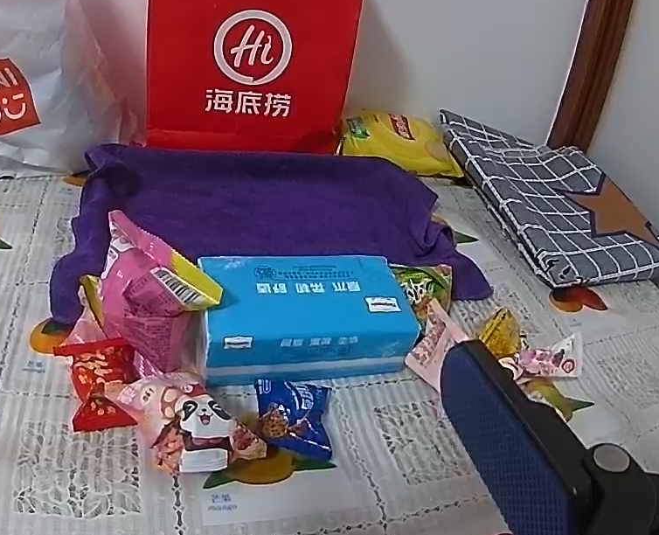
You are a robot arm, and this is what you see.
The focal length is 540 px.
Prompt: From the camera, how far is the purple towel at (254, 204), in inches? No need to be exact. Leave out the unit.
Response: 22

Prompt: What is the distance between the camera and the yellow chip bag at (398, 143), in inches? No need to be exact. Leave out the unit.
Response: 27

Prompt: What's the camera's distance to the blue packet at (295, 414), in inches? No need to be exact. Leave out the unit.
Response: 14

Prompt: The red paper bag at (254, 38) is further than the pink bag at (154, 296) by how much, in inches? No need to be exact. Leave out the unit.
Response: 8

Prompt: i need the depth for the point at (31, 97)
(in inches) No need to be exact. Leave out the unit.
Response: 18

Prompt: Distance from camera: which is greater, the blue tissue pack at (307, 314) or the point at (333, 71)?
Response: point at (333, 71)

Prompt: the depth at the panda-print packet at (197, 423), in inches? No need to be exact. Leave out the unit.
Response: 11

